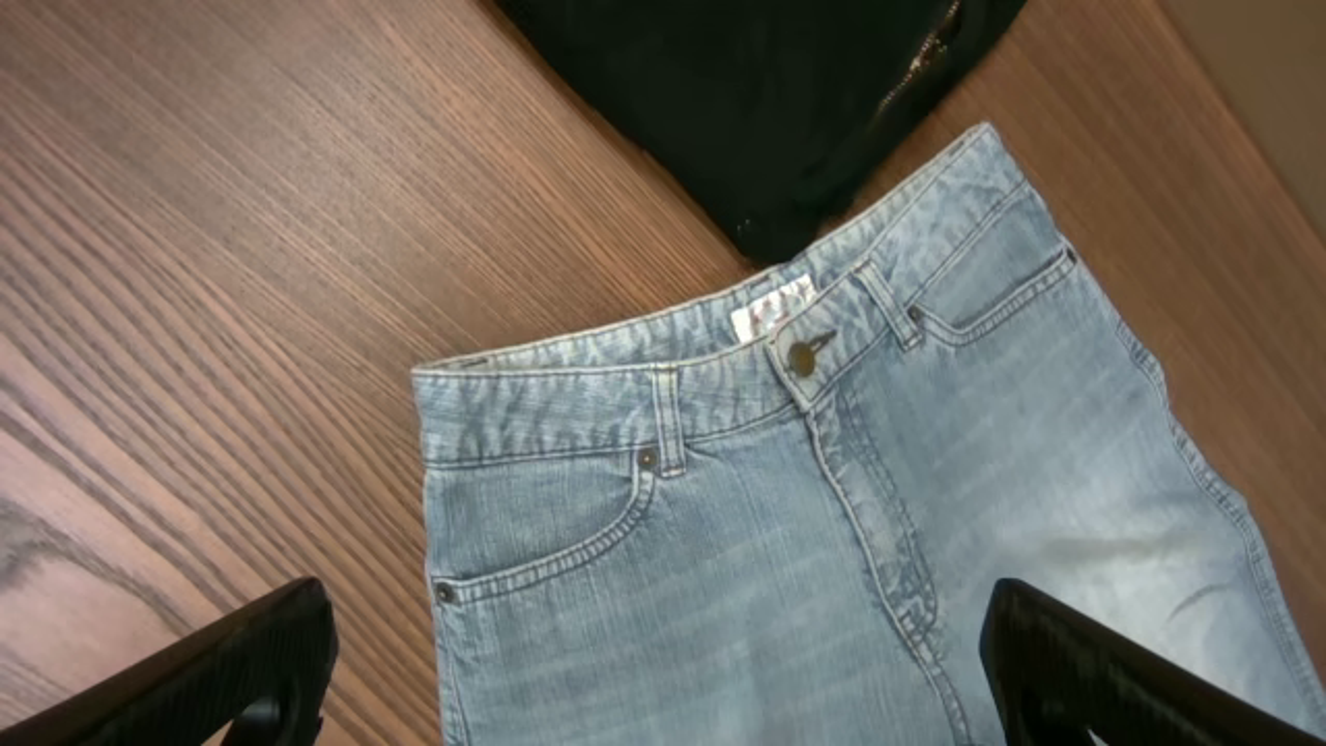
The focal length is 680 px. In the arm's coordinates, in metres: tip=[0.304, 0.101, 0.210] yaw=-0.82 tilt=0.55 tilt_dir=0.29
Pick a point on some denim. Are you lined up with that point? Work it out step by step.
Denim: at (734, 525)
Going straight down, the gripper lands at: (534, 463)
Gap right in the image ≈ 0.099 m
Gap up in the image ≈ -0.033 m
Image right, in the arm's axes = (cos(yaw), sin(yaw)) = (cos(-0.82), sin(-0.82)) = (0.682, -0.731)
Image up, in the arm's axes = (-sin(yaw), cos(yaw)) = (0.731, 0.682)
Move = gap right · image right + gap up · image up = 0.099 · (0.682, -0.731) + (-0.033) · (0.731, 0.682) = (0.043, -0.095) m
Goal = tip + move = (0.304, 0.101) + (0.043, -0.095) = (0.347, 0.006) m
Distance to move = √(0.043² + (-0.095)²) = 0.104 m
Lined up (within 0.02 m)? 0.104 ≥ 0.02, so no
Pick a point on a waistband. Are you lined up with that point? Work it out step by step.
Waistband: at (651, 382)
Going straight down, the gripper lands at: (534, 463)
Gap right in the image ≈ 0.054 m
Gap up in the image ≈ 0.037 m
Image right, in the arm's axes = (cos(yaw), sin(yaw)) = (cos(-0.82), sin(-0.82)) = (0.682, -0.731)
Image up, in the arm's axes = (-sin(yaw), cos(yaw)) = (0.731, 0.682)
Move = gap right · image right + gap up · image up = 0.054 · (0.682, -0.731) + 0.037 · (0.731, 0.682) = (0.064, -0.014) m
Goal = tip + move = (0.304, 0.101) + (0.064, -0.014) = (0.368, 0.087) m
Distance to move = √(0.064² + (-0.014)²) = 0.066 m
Lined up (within 0.02 m)? 0.066 ≥ 0.02, so no
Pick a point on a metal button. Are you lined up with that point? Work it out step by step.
Metal button: at (798, 353)
Going straight down, the gripper lands at: (534, 463)
Gap right in the image ≈ 0.132 m
Gap up in the image ≈ 0.053 m
Image right, in the arm's axes = (cos(yaw), sin(yaw)) = (cos(-0.82), sin(-0.82)) = (0.682, -0.731)
Image up, in the arm's axes = (-sin(yaw), cos(yaw)) = (0.731, 0.682)
Move = gap right · image right + gap up · image up = 0.132 · (0.682, -0.731) + 0.053 · (0.731, 0.682) = (0.129, -0.060) m
Goal = tip + move = (0.304, 0.101) + (0.129, -0.060) = (0.433, 0.041) m
Distance to move = √(0.129² + (-0.060)²) = 0.142 m
Lined up (within 0.02 m)? 0.142 ≥ 0.02, so no
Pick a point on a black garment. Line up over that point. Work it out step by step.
Black garment: at (771, 92)
Going straight down, the gripper lands at: (534, 463)
Gap right in the image ≈ 0.102 m
Gap up in the image ≈ 0.169 m
Image right, in the arm's axes = (cos(yaw), sin(yaw)) = (cos(-0.82), sin(-0.82)) = (0.682, -0.731)
Image up, in the arm's axes = (-sin(yaw), cos(yaw)) = (0.731, 0.682)
Move = gap right · image right + gap up · image up = 0.102 · (0.682, -0.731) + 0.169 · (0.731, 0.682) = (0.193, 0.041) m
Goal = tip + move = (0.304, 0.101) + (0.193, 0.041) = (0.497, 0.142) m
Distance to move = √(0.193² + 0.041²) = 0.197 m
Lined up to begin with (within 0.02 m)? 0.197 ≥ 0.02, so no
